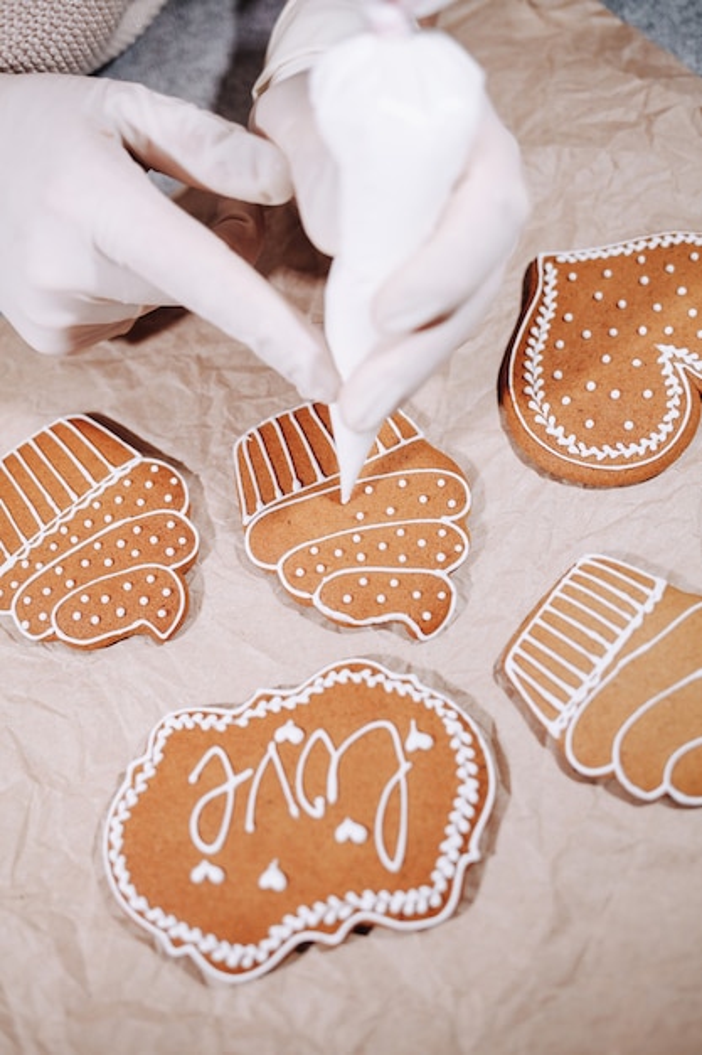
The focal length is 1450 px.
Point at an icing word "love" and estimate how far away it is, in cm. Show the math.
Pixel: (298, 782)
Endpoints: (201, 796), (406, 779)
Size in pixels = sqrt((406 - 201)**2 + (796 - 779)**2) = 206 px
Real size ~ 6.2 cm
Depth = focal length * real size / size in pixels = 1450 * 6.2 / 206 = 43.6 cm
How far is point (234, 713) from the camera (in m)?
0.45
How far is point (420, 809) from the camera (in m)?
0.43
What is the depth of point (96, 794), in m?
0.45
